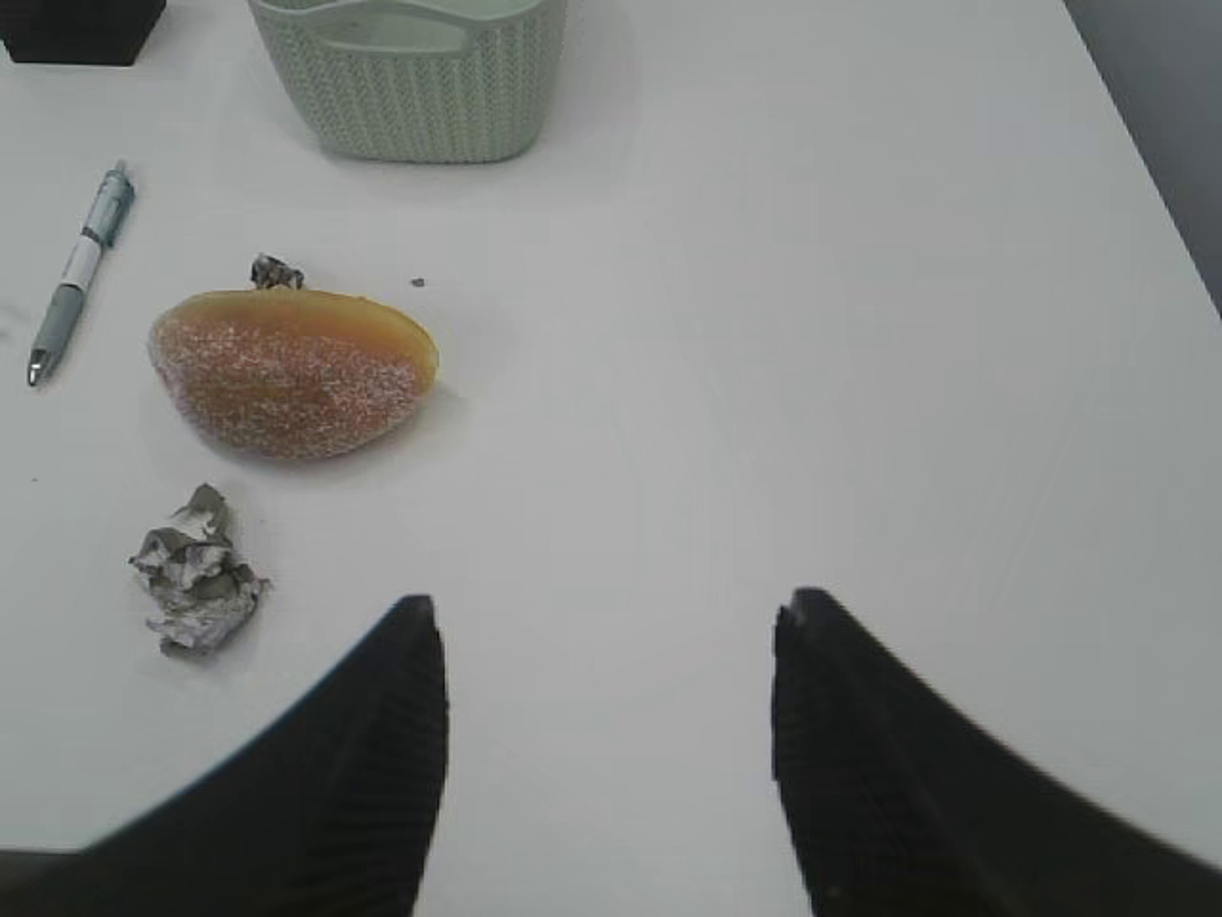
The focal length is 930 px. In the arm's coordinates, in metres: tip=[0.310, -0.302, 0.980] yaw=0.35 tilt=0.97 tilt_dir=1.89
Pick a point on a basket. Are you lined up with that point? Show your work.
Basket: pixel (409, 77)
Going straight down, the gripper lands at: (570, 850)
Offset right in the image ≈ -0.079 m
Offset up in the image ≈ 0.340 m
Image right, in the arm's axes = (cos(yaw), sin(yaw)) = (cos(0.35), sin(0.35)) = (0.939, 0.343)
Image up, in the arm's axes = (-sin(yaw), cos(yaw)) = (-0.343, 0.939)
Move = offset right × image right + offset up × image up = -0.079 × (0.939, 0.343) + 0.340 × (-0.343, 0.939) = (-0.191, 0.292) m
Target = tip + move = (0.310, -0.302) + (-0.191, 0.292) = (0.119, -0.010) m
Distance to move = √((-0.191)² + 0.292²) = 0.349 m
Lined up (within 0.02 m)? 0.349 ≥ 0.02, so no
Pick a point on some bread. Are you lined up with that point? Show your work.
Bread: pixel (291, 369)
Going straight down, the gripper lands at: (570, 850)
Offset right in the image ≈ -0.106 m
Offset up in the image ≈ 0.162 m
Image right, in the arm's axes = (cos(yaw), sin(yaw)) = (cos(0.35), sin(0.35)) = (0.939, 0.343)
Image up, in the arm's axes = (-sin(yaw), cos(yaw)) = (-0.343, 0.939)
Move = offset right × image right + offset up × image up = -0.106 × (0.939, 0.343) + 0.162 × (-0.343, 0.939) = (-0.155, 0.116) m
Target = tip + move = (0.310, -0.302) + (-0.155, 0.116) = (0.155, -0.186) m
Distance to move = √((-0.155)² + 0.116²) = 0.194 m
Lined up (within 0.02 m)? 0.194 ≥ 0.02, so no
